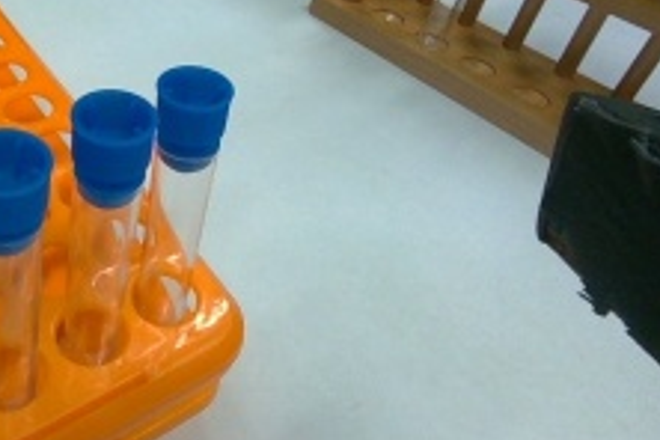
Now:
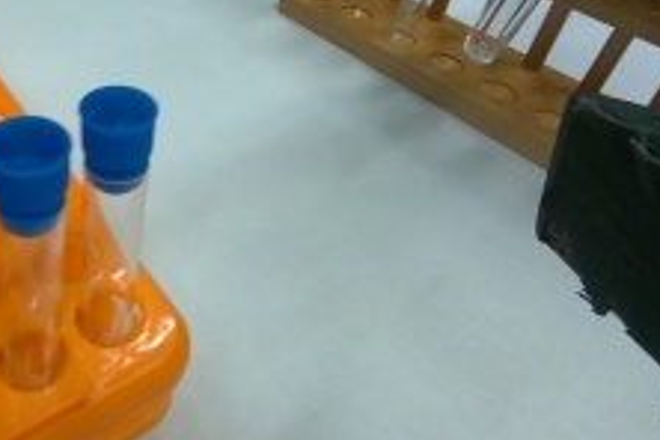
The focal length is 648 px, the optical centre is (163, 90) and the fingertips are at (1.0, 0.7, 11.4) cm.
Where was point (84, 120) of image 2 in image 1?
[160, 97]
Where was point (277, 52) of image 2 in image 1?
[312, 52]
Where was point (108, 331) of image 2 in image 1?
[161, 312]
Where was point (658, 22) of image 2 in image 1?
out of view
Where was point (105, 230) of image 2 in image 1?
[166, 212]
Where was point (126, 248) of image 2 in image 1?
[186, 230]
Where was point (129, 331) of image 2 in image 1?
[183, 313]
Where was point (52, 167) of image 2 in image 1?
[138, 139]
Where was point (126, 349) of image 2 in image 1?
[180, 330]
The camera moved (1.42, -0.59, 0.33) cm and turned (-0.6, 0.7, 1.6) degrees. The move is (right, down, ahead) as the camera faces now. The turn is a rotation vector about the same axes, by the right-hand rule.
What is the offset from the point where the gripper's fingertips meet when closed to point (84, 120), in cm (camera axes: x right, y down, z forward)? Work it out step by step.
In image 1: (160, 97)
Lens distortion: small
Corrected for the turn = (160, 97) rotated by (0.6, -0.7, -1.6) degrees = (152, 90)
Parallax in x = 152 - 84 = 68 px
Pixels from centre = 152 - 163 = -11 px
Depth = (focal length * move right - pixels from centre * move ahead) / parallax = (648 * 1.42 - (-11) * 0.33) / 68 = (920.16 - (-3.63)) / 68 = 923.79 / 68 = 13.6 cm
Right of the camera = (x - centre x) * depth / focal length = (84 - 163) * 13.6 / 648 = -1.7 cm
Down from the camera = (y - centre y) * depth / focal length = (120 - 90) * 13.6 / 648 = 0.6 cm
From the fingertips = (right, down, depth) - fingertips = (-1.7, 0.6, 13.6) - (1.0, 0.7, 11.4) = (-2.7, -0.1, 2.2) cm
Between the fingers? no
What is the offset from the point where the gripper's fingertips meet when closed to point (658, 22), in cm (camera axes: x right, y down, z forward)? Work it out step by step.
In image 1: out of view, so can't triangulate
Estimated depth ≈ 26.0 cm
Right of the camera ≈ 20.1 cm
Down from the camera ≈ -2.8 cm
From the fingertips = (right, down, depth) - fingertips = (20.1, -2.8, 26.0) - (1.0, 0.7, 11.4) = (19.1, -3.5, 14.6) cm
Between the fingers? no
